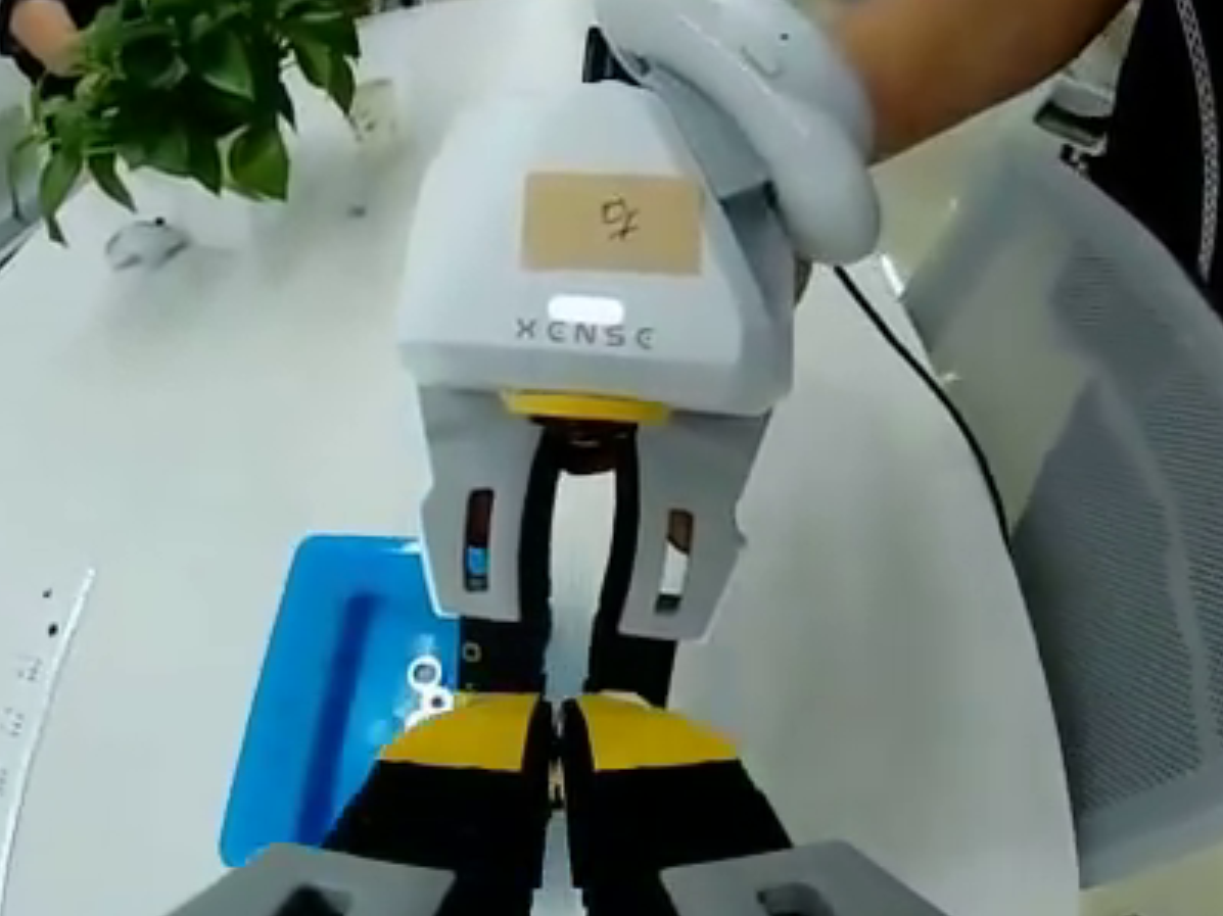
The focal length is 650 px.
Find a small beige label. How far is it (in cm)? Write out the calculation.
Pixel: (623, 225)
Edge pixels: (525, 221), (700, 225)
Size in the image = sqrt((700 - 525)**2 + (225 - 221)**2) = 175 px
Actual size ~ 2.5 cm
Depth = focal length * actual size / size in the image = 650 * 2.5 / 175 = 9.3 cm
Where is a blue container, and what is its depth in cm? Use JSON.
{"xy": [344, 675], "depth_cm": 29.5}
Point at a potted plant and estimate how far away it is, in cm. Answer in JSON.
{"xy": [182, 96], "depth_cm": 45.0}
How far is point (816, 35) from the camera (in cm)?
8.2
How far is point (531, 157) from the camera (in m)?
0.09
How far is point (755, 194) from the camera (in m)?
0.10
